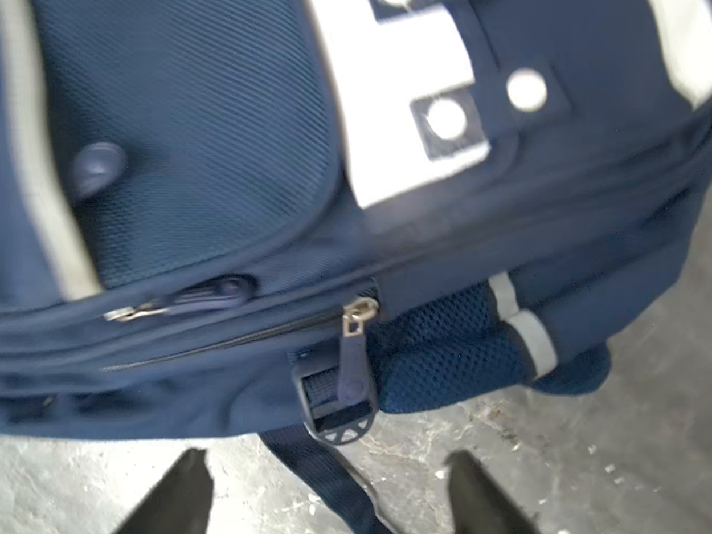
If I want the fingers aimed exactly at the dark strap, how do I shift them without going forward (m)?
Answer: Right: 0.000 m and down: 0.133 m.
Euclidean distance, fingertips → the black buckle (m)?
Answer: 0.071 m.
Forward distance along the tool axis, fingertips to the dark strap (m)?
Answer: 0.080 m.
